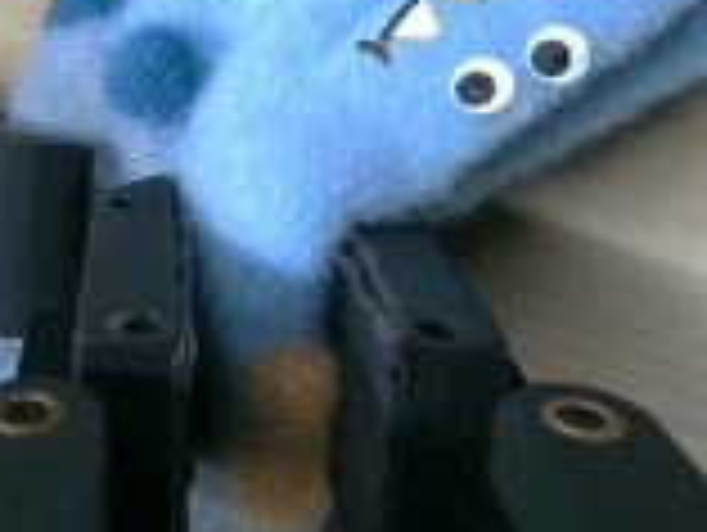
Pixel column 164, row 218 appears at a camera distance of 3 inches.
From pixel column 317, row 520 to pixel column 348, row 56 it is 2 inches.
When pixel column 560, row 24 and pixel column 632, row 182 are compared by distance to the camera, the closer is pixel column 560, row 24.
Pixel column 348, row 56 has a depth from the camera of 4 inches.
